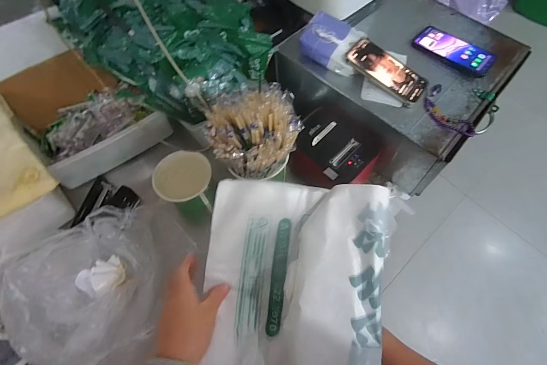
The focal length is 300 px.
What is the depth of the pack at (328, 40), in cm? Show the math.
Edges: (300, 43), (354, 71)
Physical size: about 12.1 cm
Size in pixels = sqrt((354 - 300)^2 + (71 - 43)^2) = 61 px
Depth = focal length * physical size / size in pixels = 300 * 12.1 / 61 = 59.5 cm
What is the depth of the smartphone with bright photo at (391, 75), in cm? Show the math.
Edges: (350, 48), (421, 96)
Physical size: about 16.2 cm
Size in pixels = sqrt((421 - 350)^2 + (96 - 48)^2) = 86 px
Depth = focal length * physical size / size in pixels = 300 * 16.2 / 86 = 56.5 cm
